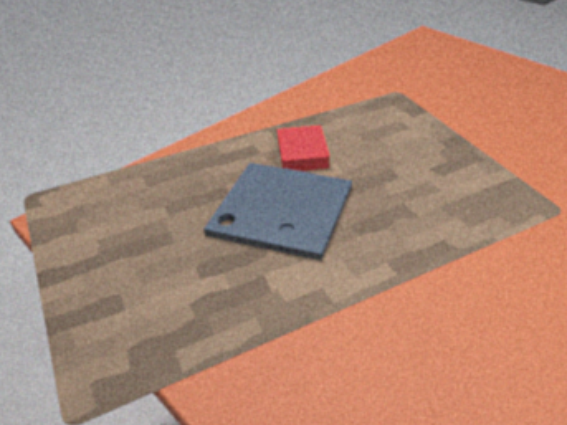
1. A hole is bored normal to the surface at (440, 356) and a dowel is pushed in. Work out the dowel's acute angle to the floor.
Around 90 degrees.
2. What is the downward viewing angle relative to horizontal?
Around 41 degrees.
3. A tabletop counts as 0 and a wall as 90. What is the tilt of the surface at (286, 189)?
Around 0 degrees.
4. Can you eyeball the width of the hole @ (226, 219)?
Around 2.6cm.
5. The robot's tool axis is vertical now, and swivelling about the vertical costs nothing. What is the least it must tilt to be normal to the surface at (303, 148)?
Around 0 degrees.
